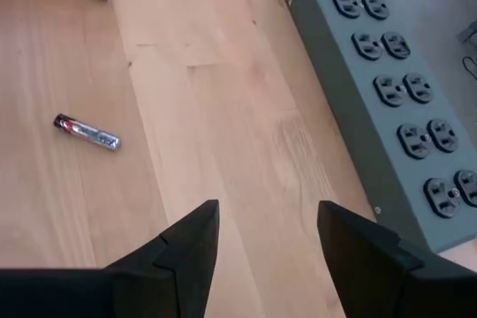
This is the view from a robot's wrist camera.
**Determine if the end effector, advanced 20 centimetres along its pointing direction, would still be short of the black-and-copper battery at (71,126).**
No

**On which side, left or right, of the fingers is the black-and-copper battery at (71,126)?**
Left, as far as I can tell.

